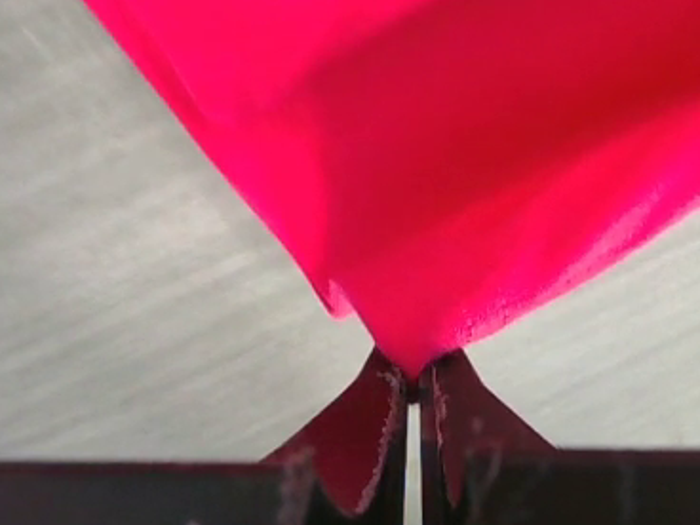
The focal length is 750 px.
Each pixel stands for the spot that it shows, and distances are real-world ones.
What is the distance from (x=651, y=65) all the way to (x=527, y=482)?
17.3 cm

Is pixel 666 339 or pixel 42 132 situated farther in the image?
pixel 666 339

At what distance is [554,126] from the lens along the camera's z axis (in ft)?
0.596

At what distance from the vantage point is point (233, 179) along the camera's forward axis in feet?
0.614

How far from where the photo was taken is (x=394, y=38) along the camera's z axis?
0.560 ft

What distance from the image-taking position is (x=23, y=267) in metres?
0.194

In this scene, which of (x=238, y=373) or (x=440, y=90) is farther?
(x=238, y=373)

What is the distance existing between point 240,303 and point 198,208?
0.125 ft

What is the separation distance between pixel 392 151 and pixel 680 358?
205 millimetres

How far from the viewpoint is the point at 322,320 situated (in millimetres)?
237

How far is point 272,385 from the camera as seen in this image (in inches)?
9.96

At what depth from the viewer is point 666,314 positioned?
289 mm

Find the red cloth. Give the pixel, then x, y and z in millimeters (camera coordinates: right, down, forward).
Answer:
(453, 63), at (25, -47, 175)

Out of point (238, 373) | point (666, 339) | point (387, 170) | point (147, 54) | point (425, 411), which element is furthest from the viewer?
point (666, 339)

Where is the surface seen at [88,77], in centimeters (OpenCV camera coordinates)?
(-5.5, -3.9, 16.3)

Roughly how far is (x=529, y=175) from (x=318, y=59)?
2.33 inches

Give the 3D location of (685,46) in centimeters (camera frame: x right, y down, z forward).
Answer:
(8.5, -5.5, 17.9)

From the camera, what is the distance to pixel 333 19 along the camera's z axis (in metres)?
0.164
